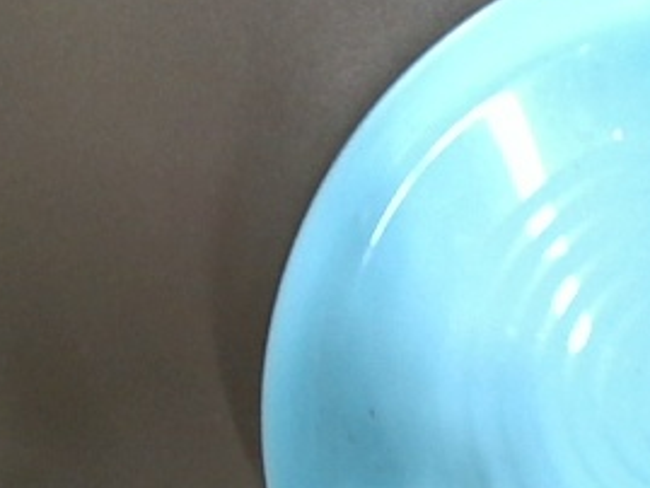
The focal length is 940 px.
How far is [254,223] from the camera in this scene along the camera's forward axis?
0.640 feet

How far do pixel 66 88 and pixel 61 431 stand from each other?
0.071 metres

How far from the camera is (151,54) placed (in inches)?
7.53

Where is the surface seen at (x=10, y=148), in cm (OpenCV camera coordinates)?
(-6.4, -2.0, 19.2)

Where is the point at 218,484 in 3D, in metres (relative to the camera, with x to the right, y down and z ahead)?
(-0.022, 0.050, 0.200)

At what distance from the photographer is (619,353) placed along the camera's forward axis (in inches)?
7.67

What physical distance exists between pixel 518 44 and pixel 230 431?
9.9 centimetres

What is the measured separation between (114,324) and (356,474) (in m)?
0.058

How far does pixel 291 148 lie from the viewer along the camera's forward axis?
7.63 inches

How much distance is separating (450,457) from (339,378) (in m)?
0.029

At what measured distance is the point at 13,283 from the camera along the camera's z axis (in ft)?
0.640

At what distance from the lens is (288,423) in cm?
18.5

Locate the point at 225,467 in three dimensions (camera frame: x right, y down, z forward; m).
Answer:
(-0.021, 0.047, 0.199)

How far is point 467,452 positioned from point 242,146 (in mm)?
79

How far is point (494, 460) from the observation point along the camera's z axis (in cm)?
19.6

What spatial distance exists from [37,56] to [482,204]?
3.77 inches

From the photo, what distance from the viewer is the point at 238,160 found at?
19.4 cm

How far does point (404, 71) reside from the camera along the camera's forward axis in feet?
0.630
